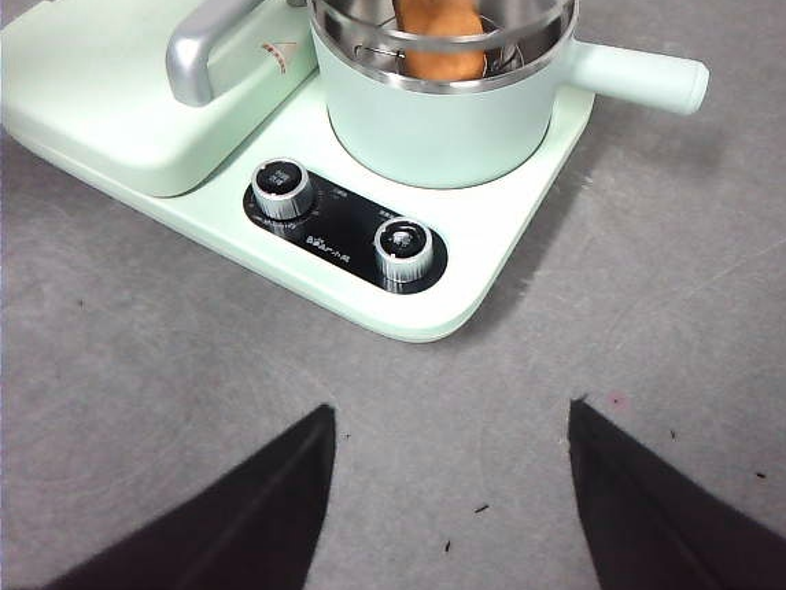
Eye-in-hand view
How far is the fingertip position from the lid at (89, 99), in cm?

around 35.8 cm

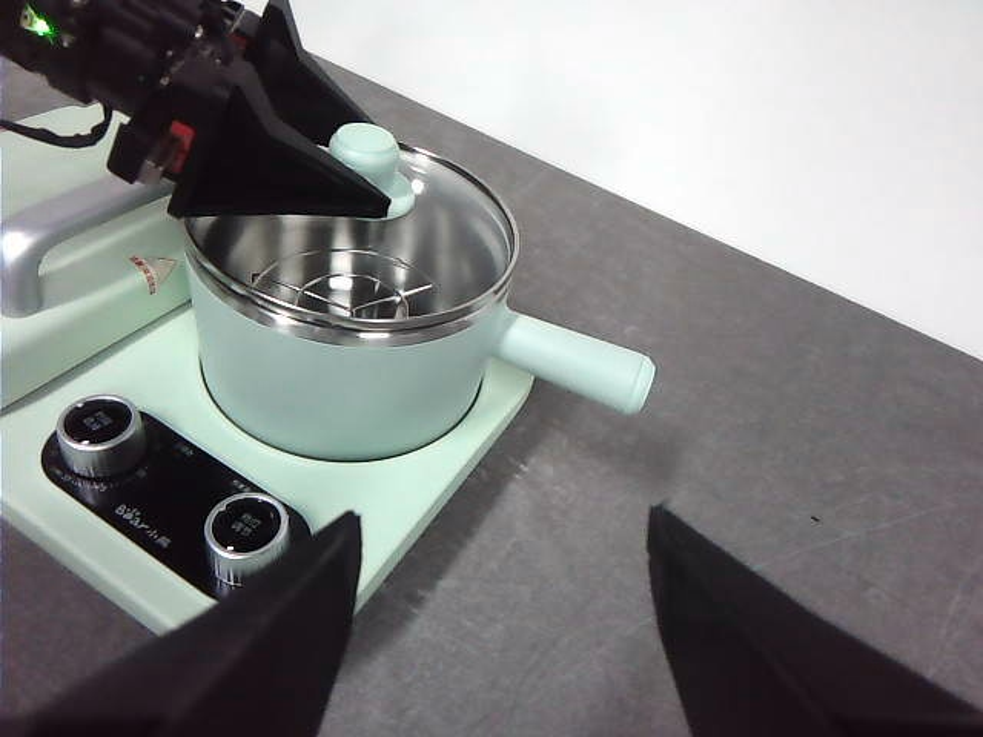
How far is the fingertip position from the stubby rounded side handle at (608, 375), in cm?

around 22.3 cm

